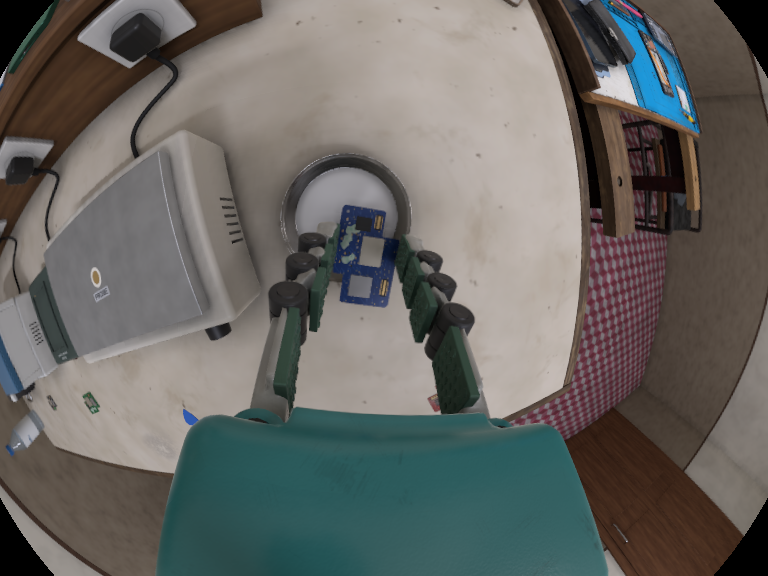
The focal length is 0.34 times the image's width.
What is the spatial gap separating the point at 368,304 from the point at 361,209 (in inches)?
2.49

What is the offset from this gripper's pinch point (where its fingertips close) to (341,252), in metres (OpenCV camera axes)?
(-0.019, -0.006, 0.018)

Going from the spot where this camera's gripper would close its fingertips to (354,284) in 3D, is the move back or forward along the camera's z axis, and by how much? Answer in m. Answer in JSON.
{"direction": "forward", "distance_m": 0.023}

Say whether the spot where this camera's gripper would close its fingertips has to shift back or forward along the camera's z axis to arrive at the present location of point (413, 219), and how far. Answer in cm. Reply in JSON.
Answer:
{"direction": "forward", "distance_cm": 7.6}

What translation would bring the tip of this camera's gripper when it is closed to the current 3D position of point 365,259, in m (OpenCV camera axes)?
(-0.003, -0.002, 0.020)

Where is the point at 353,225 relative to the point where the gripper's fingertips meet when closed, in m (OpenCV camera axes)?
(-0.011, -0.023, 0.014)

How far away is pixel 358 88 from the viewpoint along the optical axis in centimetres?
18.4

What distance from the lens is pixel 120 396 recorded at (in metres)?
0.229

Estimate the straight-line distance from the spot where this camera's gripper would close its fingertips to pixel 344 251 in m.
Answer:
0.026

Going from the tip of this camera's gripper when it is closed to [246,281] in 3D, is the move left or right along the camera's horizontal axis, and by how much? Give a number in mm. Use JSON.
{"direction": "left", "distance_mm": 99}

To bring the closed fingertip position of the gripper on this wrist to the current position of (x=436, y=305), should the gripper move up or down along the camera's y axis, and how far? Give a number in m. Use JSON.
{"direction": "down", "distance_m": 0.024}

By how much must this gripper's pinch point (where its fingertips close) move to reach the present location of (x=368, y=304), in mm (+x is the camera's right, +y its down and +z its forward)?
(-2, 28, 30)

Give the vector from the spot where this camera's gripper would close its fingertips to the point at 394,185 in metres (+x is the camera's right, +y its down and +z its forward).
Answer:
(0.017, -0.063, 0.047)

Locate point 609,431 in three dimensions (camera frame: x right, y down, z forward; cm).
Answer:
(199.7, 127.1, 147.5)

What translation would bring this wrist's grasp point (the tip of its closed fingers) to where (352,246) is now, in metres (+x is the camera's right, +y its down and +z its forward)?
(-0.012, -0.010, 0.018)

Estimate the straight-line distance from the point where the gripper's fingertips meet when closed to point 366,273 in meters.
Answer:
0.025

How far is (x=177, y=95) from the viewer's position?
0.503ft

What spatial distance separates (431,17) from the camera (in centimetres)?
16.5

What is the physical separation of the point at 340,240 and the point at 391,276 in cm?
4.1

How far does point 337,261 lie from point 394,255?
0.122ft
